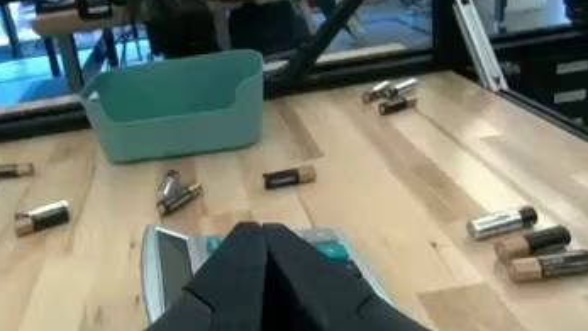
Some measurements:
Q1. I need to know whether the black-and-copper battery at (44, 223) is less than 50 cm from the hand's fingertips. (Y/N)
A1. Y

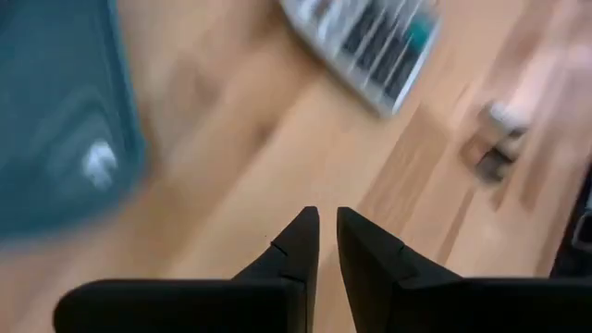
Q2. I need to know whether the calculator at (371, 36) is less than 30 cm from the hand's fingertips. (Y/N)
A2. Y

